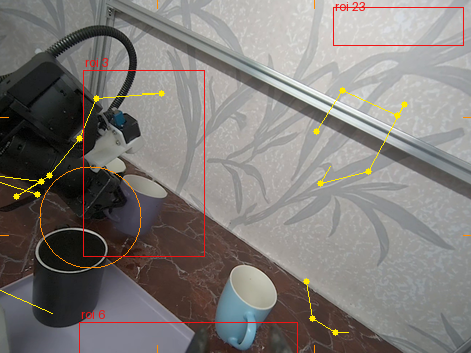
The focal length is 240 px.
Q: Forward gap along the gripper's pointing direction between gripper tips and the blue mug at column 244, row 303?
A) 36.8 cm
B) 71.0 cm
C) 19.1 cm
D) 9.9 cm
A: C) 19.1 cm
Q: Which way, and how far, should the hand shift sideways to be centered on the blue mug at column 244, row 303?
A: right 1.0 cm
